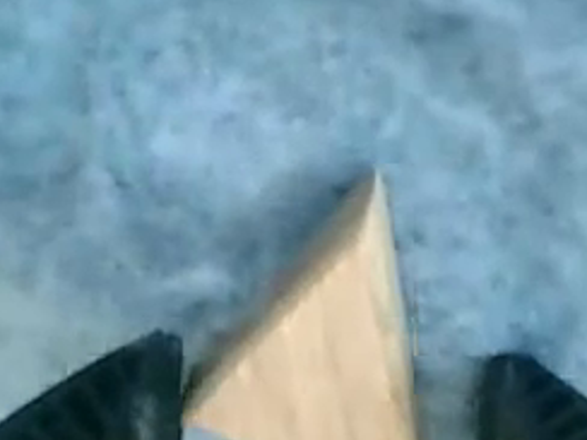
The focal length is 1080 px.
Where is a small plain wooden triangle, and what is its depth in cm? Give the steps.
Location: (330, 366)
Edge pixels: (185, 395), (409, 364)
Apparent size = √((409 − 185)² + (395 − 364)²) = 226 px
Real size ≈ 2.4 cm
Depth = focal length × real size ÷ apparent size = 1080 × 2.4 ÷ 226 = 11.5 cm
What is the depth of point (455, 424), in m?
0.112
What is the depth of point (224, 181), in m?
0.101
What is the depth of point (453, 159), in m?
0.095
